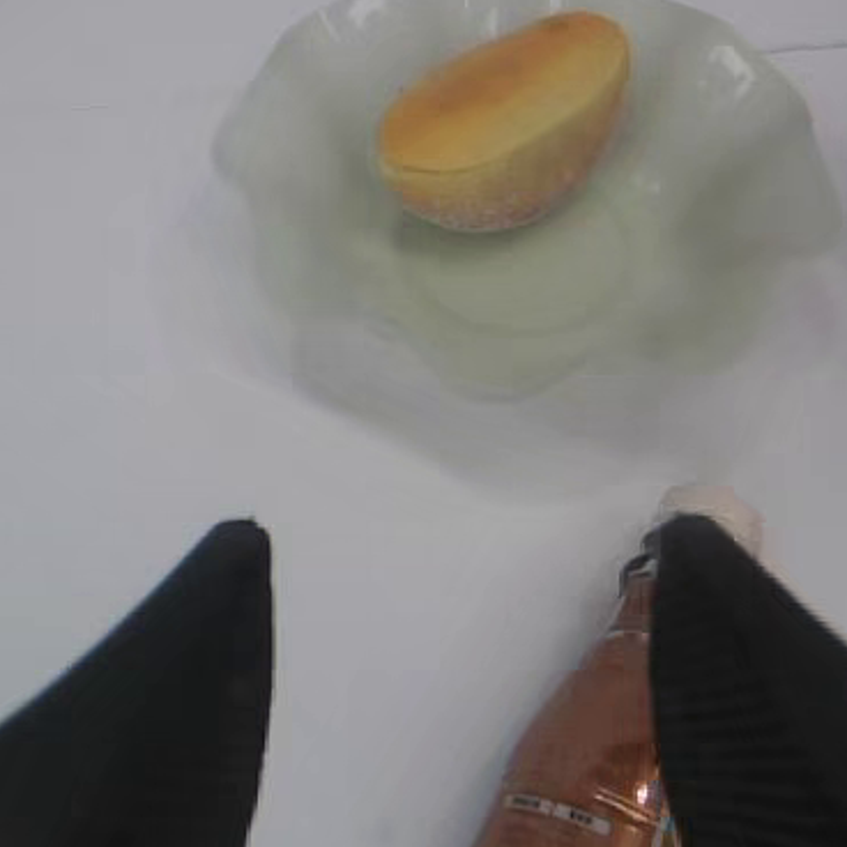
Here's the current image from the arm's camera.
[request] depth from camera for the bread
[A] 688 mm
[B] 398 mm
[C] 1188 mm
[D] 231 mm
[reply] [B]
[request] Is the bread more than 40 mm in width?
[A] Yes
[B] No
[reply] [A]
